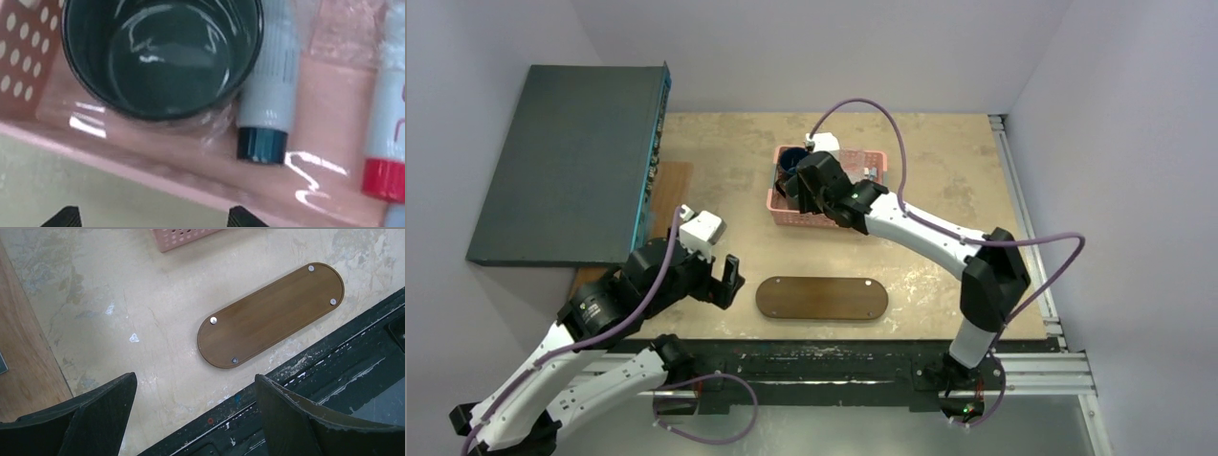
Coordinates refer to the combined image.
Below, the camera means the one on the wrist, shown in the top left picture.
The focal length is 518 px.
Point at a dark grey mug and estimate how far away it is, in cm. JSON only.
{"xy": [159, 28], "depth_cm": 30.7}
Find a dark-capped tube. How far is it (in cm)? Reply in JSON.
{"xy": [270, 94], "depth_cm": 27.9}
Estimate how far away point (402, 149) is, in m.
0.267
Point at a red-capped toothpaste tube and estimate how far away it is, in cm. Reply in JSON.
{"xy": [400, 109], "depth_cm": 27.2}
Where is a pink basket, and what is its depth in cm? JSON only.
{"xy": [6, 51], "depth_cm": 26.1}
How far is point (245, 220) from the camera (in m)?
0.125
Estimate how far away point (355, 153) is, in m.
0.300
